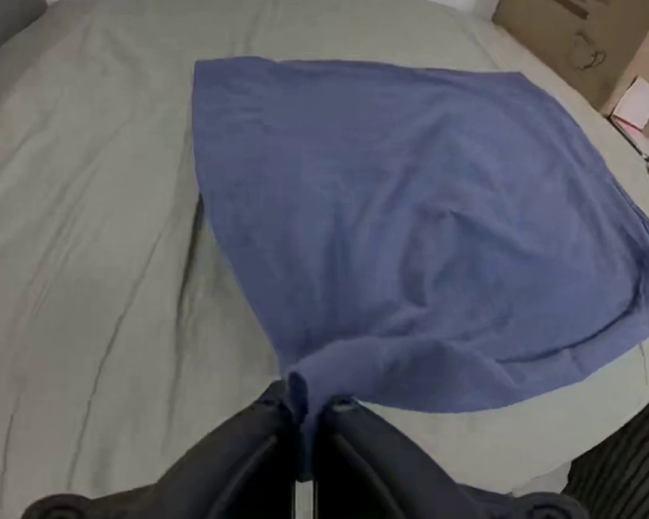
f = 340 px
For the point at (x=195, y=143) and the point at (x=354, y=119), which is farther from the camera? point at (x=354, y=119)
Compute the depth of the point at (x=70, y=354) in camera coordinates. In centimetres, please. 18.2
What's the depth to the point at (x=132, y=41)? In centimetres, please. 42.6
What distance is the point at (x=2, y=187) from the camera at? In centimetres, please. 23.8
I'd like to know the distance between the point at (x=195, y=143) and the point at (x=2, y=187). In centimetres, please. 21.5
